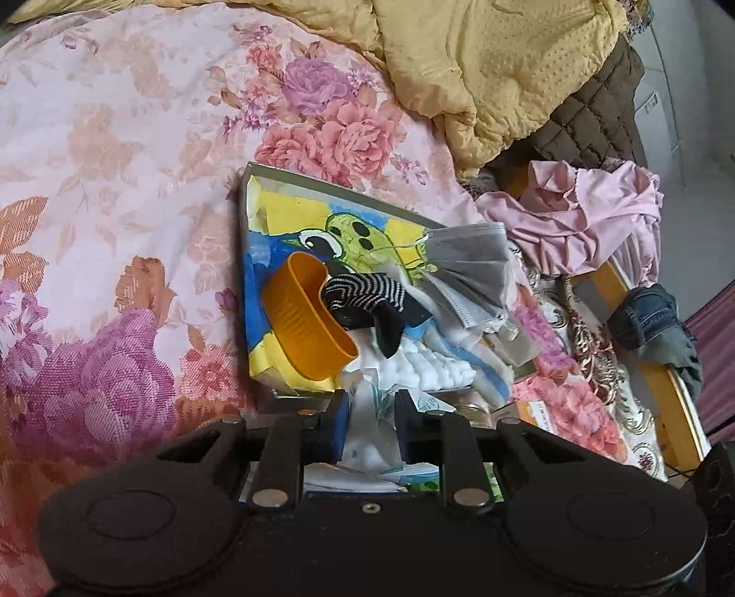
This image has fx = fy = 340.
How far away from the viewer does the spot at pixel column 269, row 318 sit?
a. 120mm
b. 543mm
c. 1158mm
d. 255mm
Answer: d
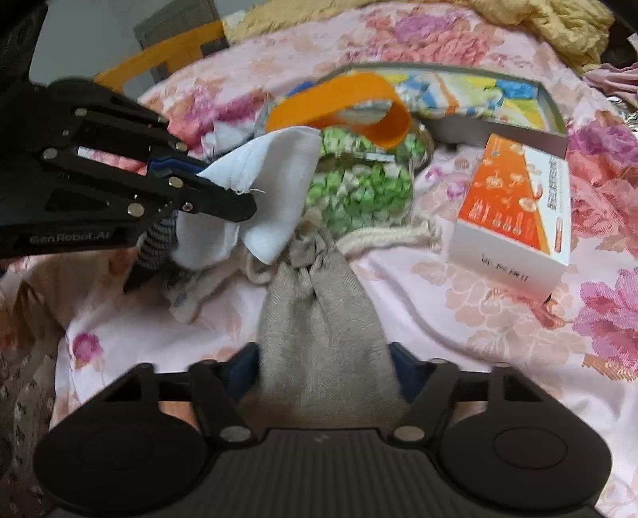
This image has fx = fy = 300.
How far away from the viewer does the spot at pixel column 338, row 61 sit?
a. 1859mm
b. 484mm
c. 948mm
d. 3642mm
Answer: b
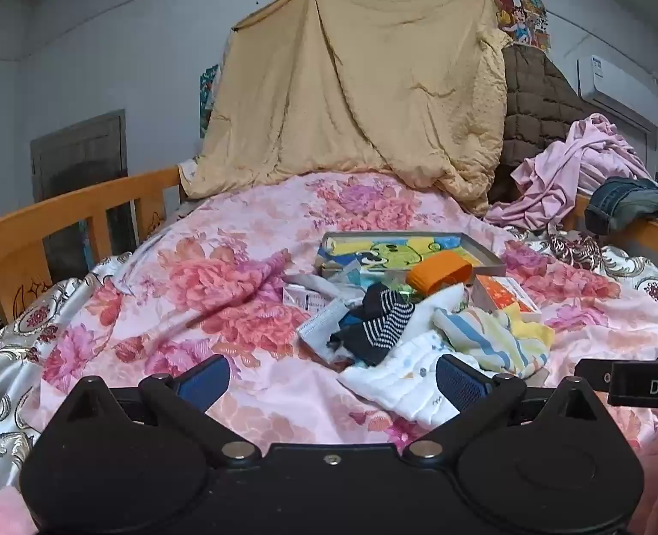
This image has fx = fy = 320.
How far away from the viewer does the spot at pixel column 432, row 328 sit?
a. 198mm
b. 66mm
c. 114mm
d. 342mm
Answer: d
